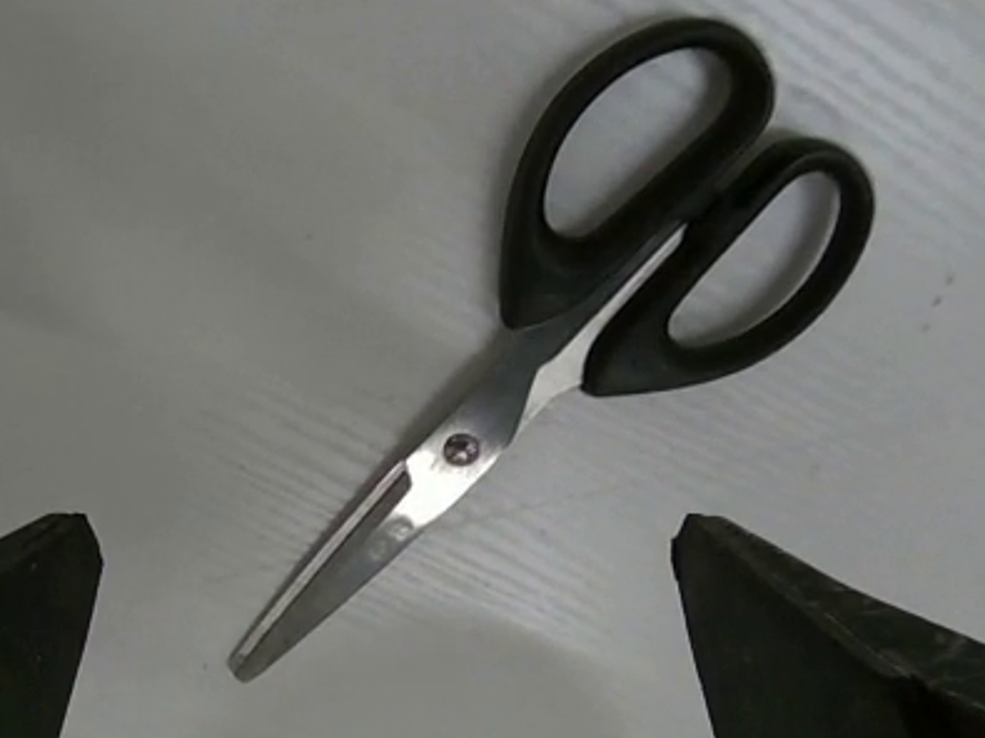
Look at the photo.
Q1. Find the left/right offset of the black-handled scissors at pixel (592, 300) relative to the tips of the gripper. Give it in cm. Use signs: + is right.
A1. 3.7

Q2. Forward distance along the approach axis, fingertips to the black-handled scissors at pixel (592, 300)? Give it in cm.
A2. 5.0

